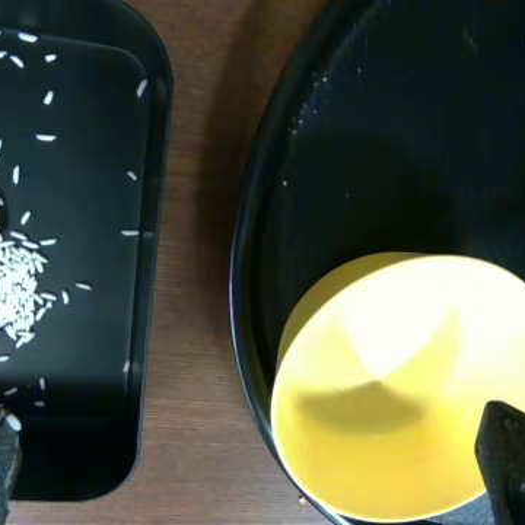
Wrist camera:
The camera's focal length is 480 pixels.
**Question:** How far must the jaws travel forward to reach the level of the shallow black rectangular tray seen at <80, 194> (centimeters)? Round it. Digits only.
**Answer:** 12

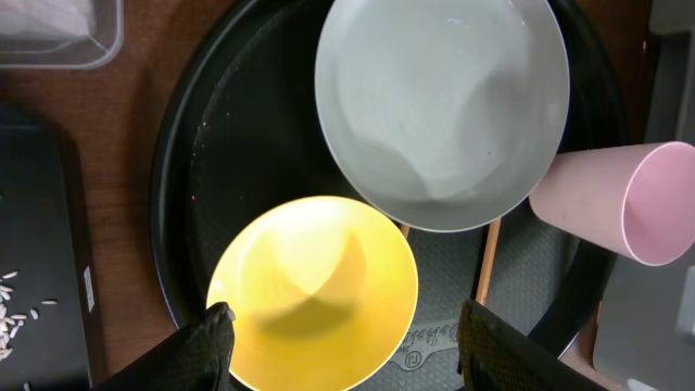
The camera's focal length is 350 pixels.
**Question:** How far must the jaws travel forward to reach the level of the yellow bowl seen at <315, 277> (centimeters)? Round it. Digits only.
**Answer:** 12

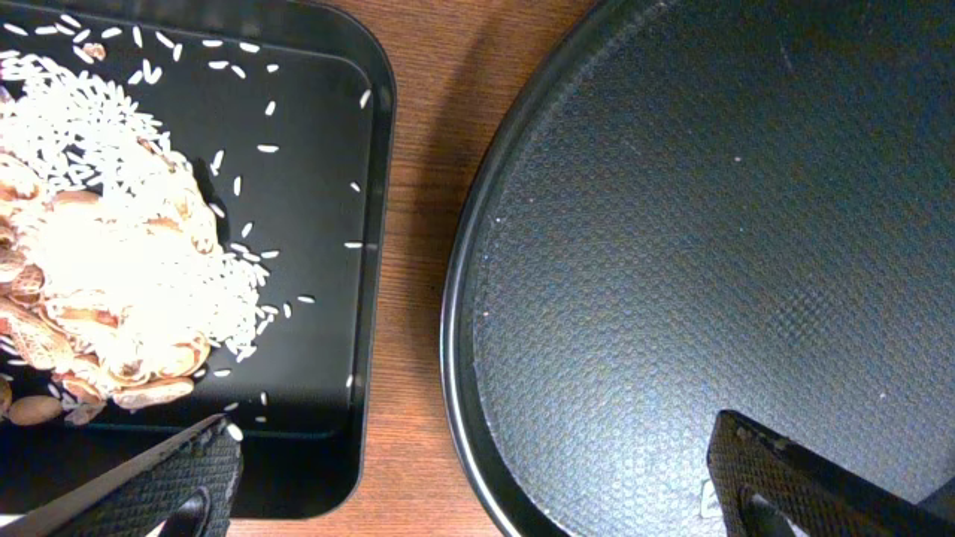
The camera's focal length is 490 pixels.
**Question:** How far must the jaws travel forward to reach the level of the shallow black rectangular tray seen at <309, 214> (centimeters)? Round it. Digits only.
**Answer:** 12

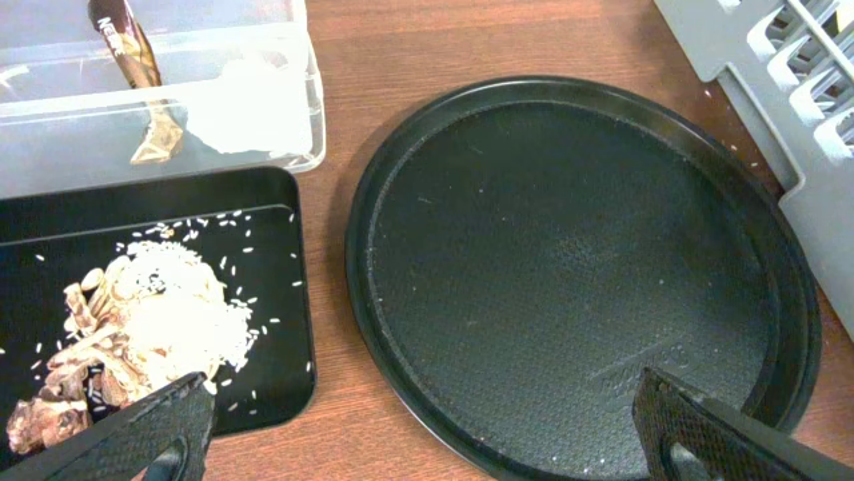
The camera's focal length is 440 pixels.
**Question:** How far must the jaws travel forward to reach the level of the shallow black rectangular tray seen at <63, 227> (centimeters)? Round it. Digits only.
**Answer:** 23

